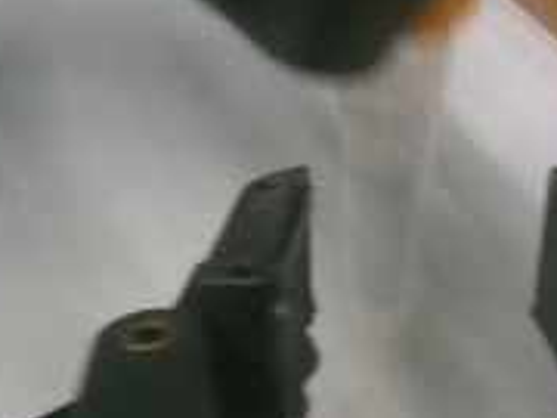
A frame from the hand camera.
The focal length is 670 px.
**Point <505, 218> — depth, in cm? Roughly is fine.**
Maybe 23 centimeters.

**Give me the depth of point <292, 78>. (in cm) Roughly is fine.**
The camera is 27 centimeters from point <292, 78>.

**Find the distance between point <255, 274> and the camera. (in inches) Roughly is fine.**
That's 3 inches.

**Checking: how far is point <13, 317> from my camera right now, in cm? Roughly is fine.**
I'd estimate 23 centimeters.

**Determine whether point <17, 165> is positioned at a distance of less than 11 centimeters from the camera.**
No.

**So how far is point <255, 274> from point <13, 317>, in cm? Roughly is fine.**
approx 17 centimeters

